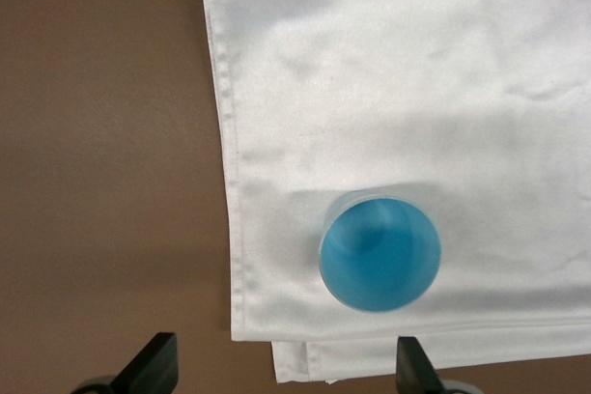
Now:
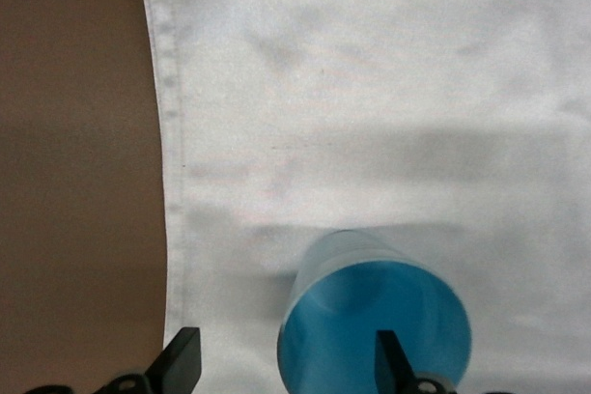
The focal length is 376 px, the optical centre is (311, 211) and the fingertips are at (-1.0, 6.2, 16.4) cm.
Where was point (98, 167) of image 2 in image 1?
[175, 158]
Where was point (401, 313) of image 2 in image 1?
[397, 249]
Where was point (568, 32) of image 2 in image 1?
[506, 36]
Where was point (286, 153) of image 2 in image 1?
[310, 138]
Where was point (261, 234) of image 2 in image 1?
[295, 197]
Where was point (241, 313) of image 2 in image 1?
[285, 256]
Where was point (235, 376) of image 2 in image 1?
[283, 301]
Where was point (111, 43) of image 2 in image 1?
[183, 70]
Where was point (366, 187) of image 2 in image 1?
[368, 159]
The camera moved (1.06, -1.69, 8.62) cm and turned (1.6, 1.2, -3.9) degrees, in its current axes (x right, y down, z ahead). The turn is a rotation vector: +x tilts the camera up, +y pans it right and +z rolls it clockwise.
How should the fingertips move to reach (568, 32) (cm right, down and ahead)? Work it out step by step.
Match in image 1: (506, 36)
Lens distortion: small
Without the rotation = (506, 36) rotated by (-1.6, -1.2, 3.9) degrees = (505, 63)
Disparity in x = 505 - 568 = -63 px
Pixels from centre = 505 - 311 = 194 px
Depth = (focal length * move right - pixels from centre * move ahead) / disparity = (376 * 1.06 - 194 * 8.62) / (-63) = (398.56 - 1672.28) / (-63) = -1273.72 / (-63) = 20.2 cm
Right of the camera ~ 14.0 cm
Down from the camera ~ -9.8 cm
Offset = (right, down, depth) - fingertips = (14.0, -9.8, 20.2) - (-1.0, 6.2, 16.4) = (15.0, -16.0, 3.8) cm
Would closing now pinch that exact spot? no
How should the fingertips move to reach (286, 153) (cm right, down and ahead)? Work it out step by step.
Match in image 1: (310, 138)
Lens distortion: small
Without the rotation = (310, 138) rotated by (-1.6, -1.2, 3.9) degrees = (307, 149)
Disparity in x = 307 - 286 = 21 px
Pixels from centre = 307 - 311 = -4 px
Depth = (focal length * move right - pixels from centre * move ahead) / disparity = (376 * 1.06 - (-4) * 8.62) / 21 = (398.56 - (-34.48)) / 21 = 433.04 / 21 = 20.6 cm
Right of the camera = (x - centre x) * depth / focal length = (286 - 311) * 20.6 / 376 = -1.4 cm
Down from the camera = (y - centre y) * depth / focal length = (153 - 211) * 20.6 / 376 = -3.2 cm
Offset = (right, down, depth) - fingertips = (-1.4, -3.2, 20.6) - (-1.0, 6.2, 16.4) = (-0.4, -9.4, 4.2) cm
Would closing now pinch that exact spot? no
